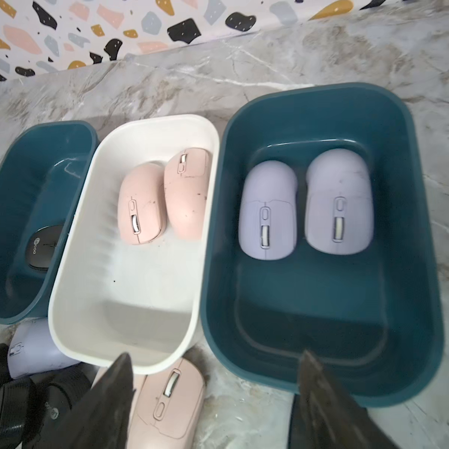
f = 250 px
fingertips to the black mouse at (x=43, y=240) - 32.7 centimeters
the teal bin at (x=355, y=307) horizontal side vs hand - right
end effector approach offset of the teal bin at (x=355, y=307) - 10.9 centimeters
